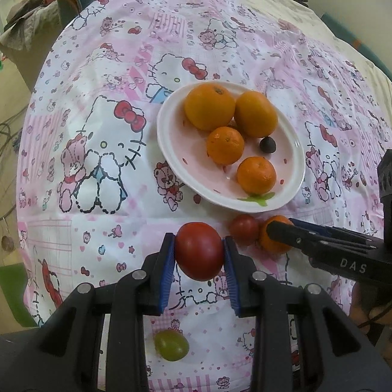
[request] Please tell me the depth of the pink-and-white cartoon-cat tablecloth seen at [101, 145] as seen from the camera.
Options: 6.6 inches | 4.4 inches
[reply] 6.6 inches
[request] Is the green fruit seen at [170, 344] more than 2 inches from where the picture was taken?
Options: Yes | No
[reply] Yes
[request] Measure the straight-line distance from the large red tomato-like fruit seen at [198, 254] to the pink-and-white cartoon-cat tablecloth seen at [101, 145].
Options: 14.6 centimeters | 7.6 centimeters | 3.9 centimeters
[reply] 14.6 centimeters
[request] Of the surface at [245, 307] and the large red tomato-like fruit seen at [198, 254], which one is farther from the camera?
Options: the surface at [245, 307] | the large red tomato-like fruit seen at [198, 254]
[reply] the large red tomato-like fruit seen at [198, 254]
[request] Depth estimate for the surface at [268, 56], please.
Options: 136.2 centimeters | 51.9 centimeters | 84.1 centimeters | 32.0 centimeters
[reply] 32.0 centimeters
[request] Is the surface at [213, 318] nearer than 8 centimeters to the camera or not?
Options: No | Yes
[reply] No
